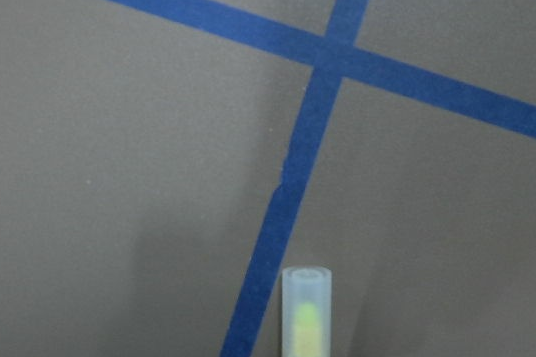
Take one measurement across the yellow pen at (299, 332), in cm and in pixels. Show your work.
True span ≈ 1.6 cm
Opposite edges: (281, 332), (330, 332)
Span in the image = 330 − 281 = 49 px
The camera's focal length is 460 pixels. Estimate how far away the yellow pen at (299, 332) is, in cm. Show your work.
Depth = focal length × true span ÷ span in the image = 460 × 1.6 ÷ 49 = 15.0 cm
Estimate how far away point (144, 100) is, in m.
0.151
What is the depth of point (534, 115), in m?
0.152
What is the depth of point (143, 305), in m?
0.156
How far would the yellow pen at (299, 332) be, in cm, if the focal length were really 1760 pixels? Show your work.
Depth = focal length × true span ÷ span in the image = 1760 × 1.6 ÷ 49 = 57.5 cm
